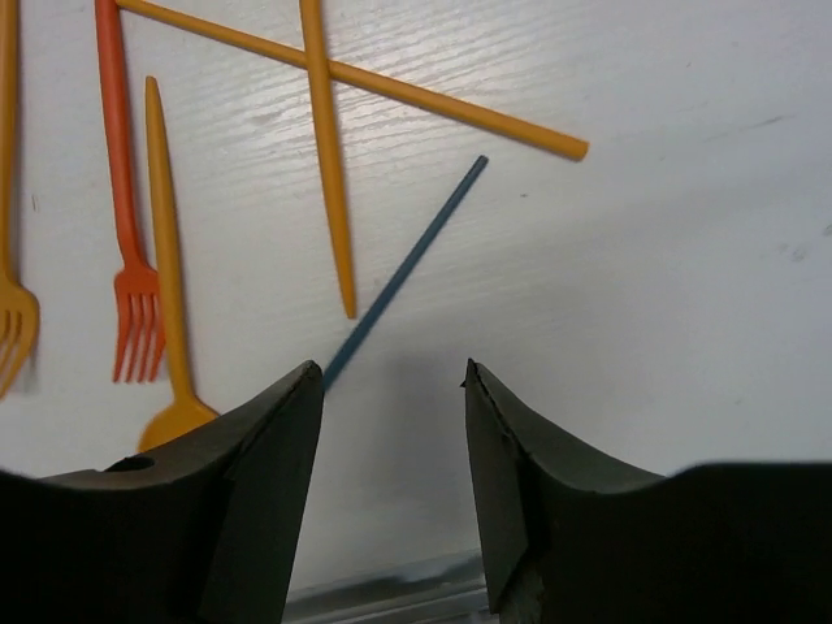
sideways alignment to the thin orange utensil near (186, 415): left: 9 centimeters
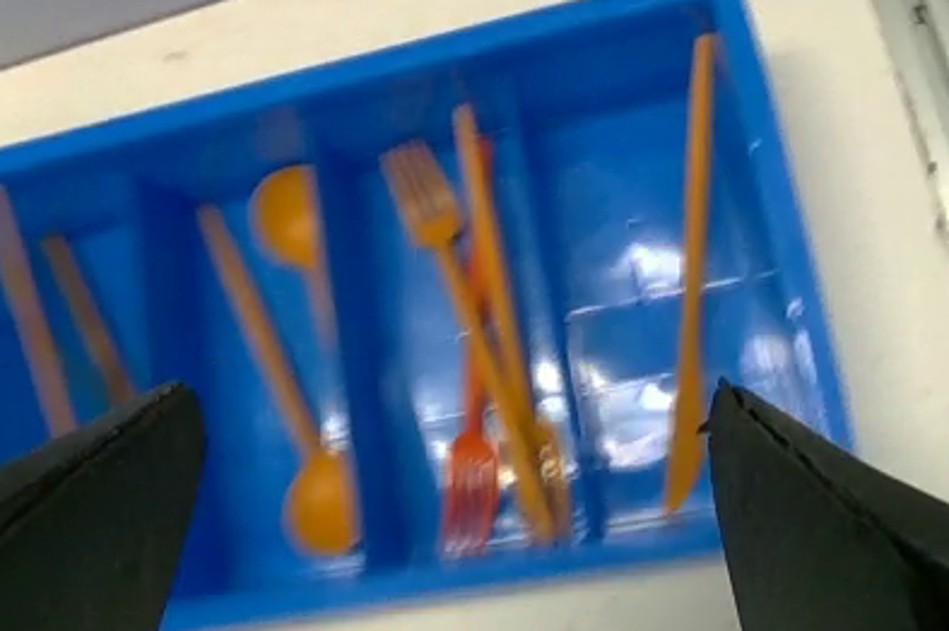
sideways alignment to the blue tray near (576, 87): right: 4 centimeters
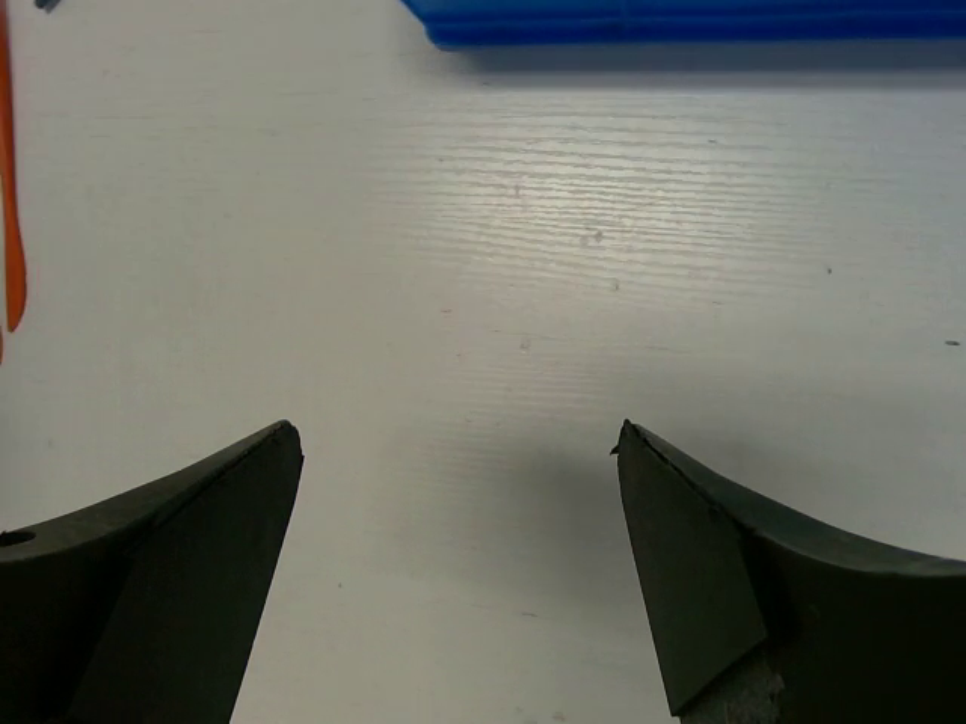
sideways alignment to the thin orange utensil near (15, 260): left: 27 centimeters
